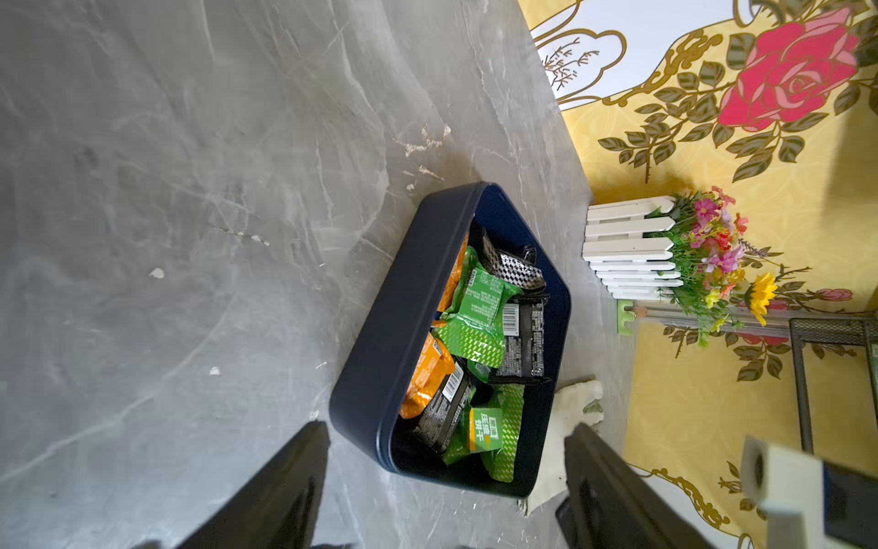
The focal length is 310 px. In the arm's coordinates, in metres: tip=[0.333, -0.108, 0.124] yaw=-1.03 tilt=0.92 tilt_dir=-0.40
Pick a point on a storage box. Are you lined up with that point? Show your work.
Storage box: pixel (367, 399)
Going straight down, the gripper lands at: (292, 363)
Error right in the image: about 0.025 m
Error up in the image: about -0.016 m
Image right, in the arm's axes = (cos(yaw), sin(yaw)) = (cos(-1.03), sin(-1.03)) = (0.515, -0.857)
Image up, in the arm's axes = (-sin(yaw), cos(yaw)) = (0.857, 0.515)
Move = error right * image right + error up * image up = 0.025 * (0.515, -0.857) + (-0.016) * (0.857, 0.515) = (-0.001, -0.030) m
New position = tip + move = (0.333, -0.108) + (-0.001, -0.030) = (0.332, -0.138) m
Length of the move = sqrt((-0.001)^2 + (-0.030)^2) = 0.030 m
Lined up (within 0.02 m)? 0.030 >= 0.02, so no
